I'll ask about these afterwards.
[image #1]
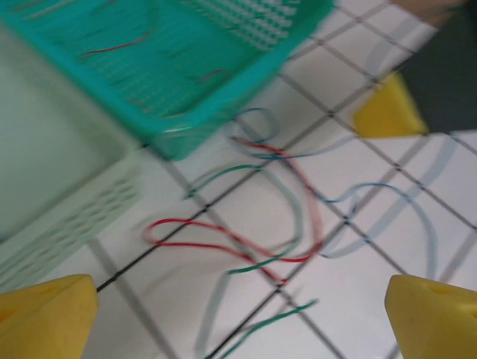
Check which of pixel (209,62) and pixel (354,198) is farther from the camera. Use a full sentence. Out of pixel (209,62) and pixel (354,198), the one further from the camera is pixel (209,62).
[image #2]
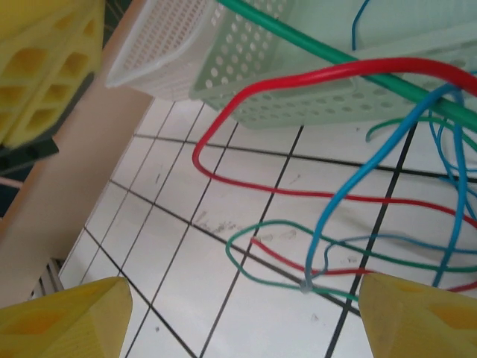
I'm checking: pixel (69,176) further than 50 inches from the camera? no
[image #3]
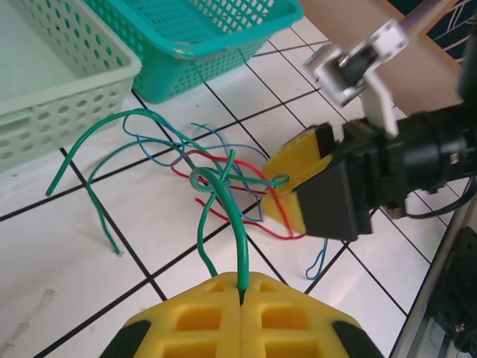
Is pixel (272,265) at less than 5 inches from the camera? no
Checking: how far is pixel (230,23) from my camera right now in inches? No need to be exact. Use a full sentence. The camera depth at pixel (230,23) is 17 inches.
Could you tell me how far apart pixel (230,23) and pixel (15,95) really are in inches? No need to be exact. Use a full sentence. As the crow flies, pixel (230,23) to pixel (15,95) is 12 inches.
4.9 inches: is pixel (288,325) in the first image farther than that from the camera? yes
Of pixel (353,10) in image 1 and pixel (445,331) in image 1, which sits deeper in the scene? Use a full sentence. Of pixel (353,10) in image 1 and pixel (445,331) in image 1, the one farther from the camera is pixel (353,10) in image 1.
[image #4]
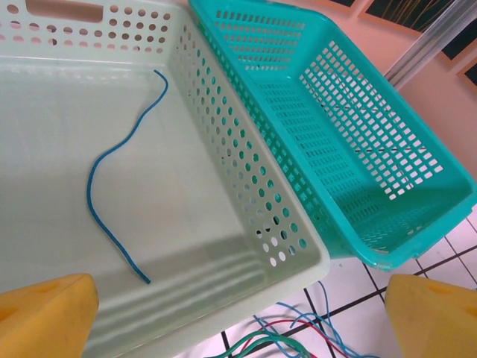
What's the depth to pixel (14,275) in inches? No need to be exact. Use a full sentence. From the viewpoint of this photo, pixel (14,275) is 8 inches away.
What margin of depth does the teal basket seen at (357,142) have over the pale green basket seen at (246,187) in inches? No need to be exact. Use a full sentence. Relative to the pale green basket seen at (246,187), the teal basket seen at (357,142) is further back by 6 inches.
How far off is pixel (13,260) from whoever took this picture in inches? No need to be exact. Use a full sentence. Looking through the camera, pixel (13,260) is about 8 inches away.
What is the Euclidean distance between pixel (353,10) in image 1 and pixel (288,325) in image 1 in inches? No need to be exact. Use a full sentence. The vector from pixel (353,10) in image 1 to pixel (288,325) in image 1 has a length of 19 inches.
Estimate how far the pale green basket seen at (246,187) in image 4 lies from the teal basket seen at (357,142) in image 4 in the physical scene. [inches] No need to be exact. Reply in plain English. Straight-line distance, the teal basket seen at (357,142) in image 4 to the pale green basket seen at (246,187) in image 4: 9 inches.
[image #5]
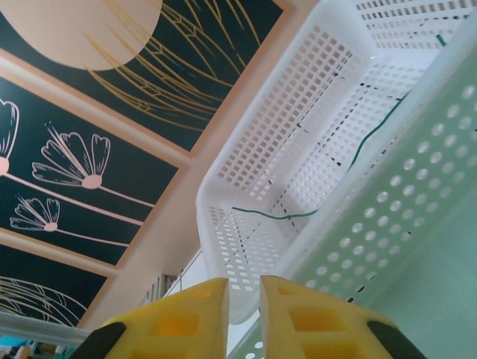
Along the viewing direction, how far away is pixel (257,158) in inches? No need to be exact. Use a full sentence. From the lens, pixel (257,158) is about 18 inches away.
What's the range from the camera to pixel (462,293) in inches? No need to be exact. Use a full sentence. Looking through the camera, pixel (462,293) is about 8 inches away.
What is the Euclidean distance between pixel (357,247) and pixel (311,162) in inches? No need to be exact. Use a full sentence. Pixel (357,247) and pixel (311,162) sit about 8 inches from each other.
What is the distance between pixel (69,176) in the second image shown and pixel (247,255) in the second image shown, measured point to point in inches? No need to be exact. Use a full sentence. As the crow flies, pixel (69,176) in the second image shown to pixel (247,255) in the second image shown is 19 inches.
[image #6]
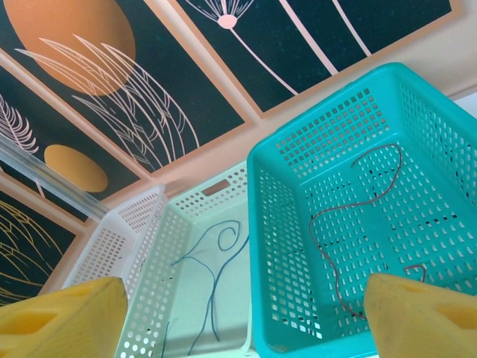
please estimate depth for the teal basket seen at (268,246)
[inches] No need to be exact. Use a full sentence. From the look of it, the teal basket seen at (268,246) is 14 inches from the camera.
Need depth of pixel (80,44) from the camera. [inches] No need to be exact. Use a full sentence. Along the camera's viewing axis, pixel (80,44) is 21 inches out.
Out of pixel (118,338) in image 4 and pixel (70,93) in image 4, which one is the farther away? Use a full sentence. For pixel (118,338) in image 4 versus pixel (70,93) in image 4, the deeper object is pixel (70,93) in image 4.
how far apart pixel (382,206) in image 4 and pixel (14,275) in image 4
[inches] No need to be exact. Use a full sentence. Pixel (382,206) in image 4 and pixel (14,275) in image 4 sit about 17 inches from each other.
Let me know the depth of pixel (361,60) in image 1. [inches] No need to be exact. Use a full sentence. The depth of pixel (361,60) in image 1 is 17 inches.
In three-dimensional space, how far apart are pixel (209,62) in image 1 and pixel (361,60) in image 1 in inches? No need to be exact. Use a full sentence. As the crow flies, pixel (209,62) in image 1 to pixel (361,60) in image 1 is 9 inches.
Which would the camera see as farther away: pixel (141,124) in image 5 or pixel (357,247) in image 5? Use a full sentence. Of the two, pixel (141,124) in image 5 and pixel (357,247) in image 5, the farther is pixel (141,124) in image 5.
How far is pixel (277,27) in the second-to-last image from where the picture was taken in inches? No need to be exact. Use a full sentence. From the look of it, pixel (277,27) in the second-to-last image is 20 inches from the camera.
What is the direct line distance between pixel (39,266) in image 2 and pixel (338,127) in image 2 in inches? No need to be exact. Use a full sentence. A string stretched from pixel (39,266) in image 2 to pixel (338,127) in image 2 would measure 25 inches.
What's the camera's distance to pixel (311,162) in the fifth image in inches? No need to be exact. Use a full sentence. The range from the camera to pixel (311,162) in the fifth image is 17 inches.
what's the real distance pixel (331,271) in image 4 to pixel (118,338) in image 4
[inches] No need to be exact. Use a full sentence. The vector from pixel (331,271) in image 4 to pixel (118,338) in image 4 has a length of 9 inches.
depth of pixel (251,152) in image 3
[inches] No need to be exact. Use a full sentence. From the look of it, pixel (251,152) in image 3 is 14 inches from the camera.
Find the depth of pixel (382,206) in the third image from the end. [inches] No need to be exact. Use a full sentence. Pixel (382,206) in the third image from the end sits 17 inches from the camera.
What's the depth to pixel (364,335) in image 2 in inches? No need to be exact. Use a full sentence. Looking through the camera, pixel (364,335) in image 2 is about 7 inches away.
